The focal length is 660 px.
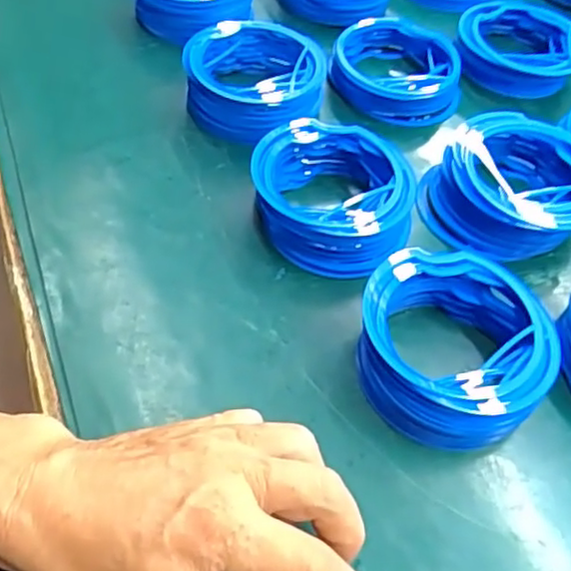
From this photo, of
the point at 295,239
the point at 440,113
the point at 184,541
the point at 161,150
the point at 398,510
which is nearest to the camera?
the point at 184,541

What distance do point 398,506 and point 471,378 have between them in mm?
72

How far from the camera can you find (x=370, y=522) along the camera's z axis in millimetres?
321

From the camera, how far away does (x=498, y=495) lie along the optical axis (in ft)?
1.098

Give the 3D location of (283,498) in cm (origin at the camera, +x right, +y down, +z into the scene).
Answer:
(-0.1, 8.6, 26.9)

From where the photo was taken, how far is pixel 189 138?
466 mm

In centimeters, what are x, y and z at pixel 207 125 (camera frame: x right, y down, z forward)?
(-5.6, -11.4, 46.8)

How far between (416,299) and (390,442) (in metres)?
0.088

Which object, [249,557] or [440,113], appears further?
[440,113]

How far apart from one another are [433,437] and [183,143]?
0.854 ft

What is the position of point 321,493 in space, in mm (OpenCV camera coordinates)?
(15, 85, 272)

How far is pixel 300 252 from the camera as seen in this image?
0.407 m

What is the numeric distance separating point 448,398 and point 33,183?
29.2 centimetres

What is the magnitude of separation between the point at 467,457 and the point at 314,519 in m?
0.107

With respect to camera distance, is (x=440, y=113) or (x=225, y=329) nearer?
(x=225, y=329)

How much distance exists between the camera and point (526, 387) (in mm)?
338

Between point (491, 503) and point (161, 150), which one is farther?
point (161, 150)

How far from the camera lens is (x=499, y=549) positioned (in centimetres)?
32.1

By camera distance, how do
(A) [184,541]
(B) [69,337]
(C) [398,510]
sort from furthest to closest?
1. (B) [69,337]
2. (C) [398,510]
3. (A) [184,541]

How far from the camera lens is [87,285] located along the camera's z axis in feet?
1.257

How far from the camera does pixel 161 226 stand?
419mm

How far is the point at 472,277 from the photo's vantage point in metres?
0.378

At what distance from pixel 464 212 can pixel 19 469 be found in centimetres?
30.6
